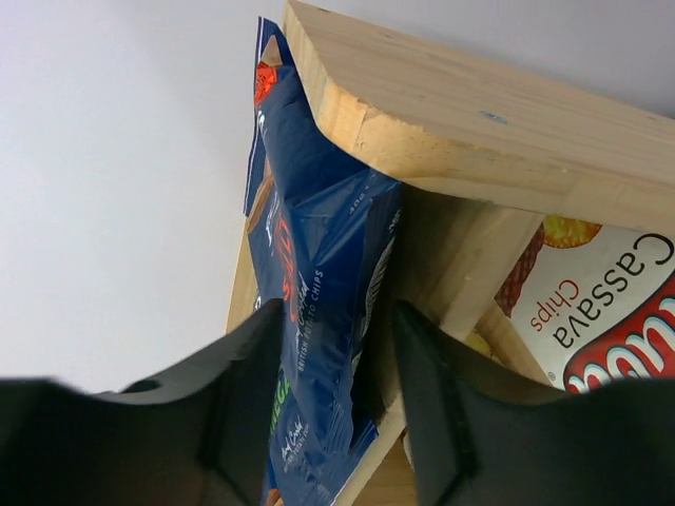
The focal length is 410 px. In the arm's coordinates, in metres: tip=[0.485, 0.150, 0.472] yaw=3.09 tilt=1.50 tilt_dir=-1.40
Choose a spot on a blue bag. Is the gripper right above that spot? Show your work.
Blue bag: pixel (322, 211)
Where the gripper would land: (336, 311)
Offset right in the picture ≈ 0.028 m, ignoring height (the point only appears left of the landing spot because of the viewpoint)
Offset up in the picture ≈ 0.023 m
Picture right, in the arm's axes = (cos(yaw), sin(yaw)) = (cos(3.09), sin(3.09)) = (-0.999, 0.052)
Picture up, in the arm's axes = (-sin(yaw), cos(yaw)) = (-0.052, -0.999)
Move = offset right × picture right + offset up × picture up = 0.028 × (-0.999, 0.052) + 0.023 × (-0.052, -0.999) = (-0.029, -0.022) m
New position = tip + move = (0.485, 0.150) + (-0.029, -0.022) = (0.456, 0.128) m
Distance to move = √((-0.029)² + (-0.022)²) = 0.036 m
Lined up (within 0.02 m)? 0.036 ≥ 0.02, so no
